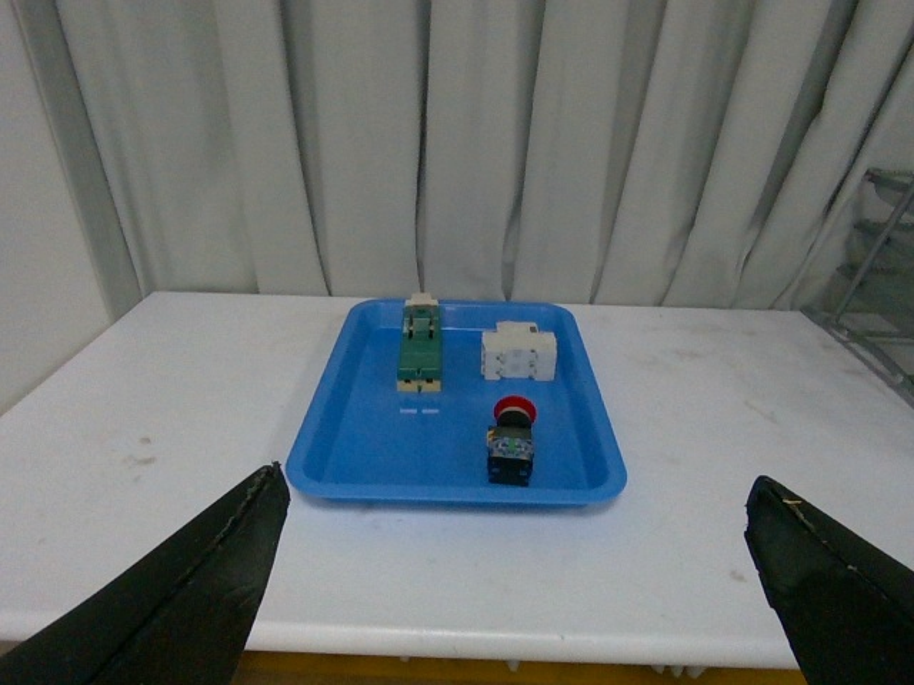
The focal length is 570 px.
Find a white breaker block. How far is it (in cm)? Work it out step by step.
Pixel: (514, 353)
Edge pixels: (481, 350), (555, 352)
Apparent size = sqrt((555 - 481)^2 + (352 - 350)^2) = 74 px
Actual size: about 7.5 cm
Distance from the camera = focal length * actual size / apparent size = 570 * 7.5 / 74 = 57.8 cm
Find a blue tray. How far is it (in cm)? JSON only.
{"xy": [350, 457], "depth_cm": 48.8}
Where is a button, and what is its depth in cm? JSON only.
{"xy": [513, 441], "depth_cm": 45.8}
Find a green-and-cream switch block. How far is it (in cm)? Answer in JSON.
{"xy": [417, 353], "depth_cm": 57.8}
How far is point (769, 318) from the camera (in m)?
0.727
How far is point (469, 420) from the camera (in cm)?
53.6
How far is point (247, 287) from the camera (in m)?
0.755
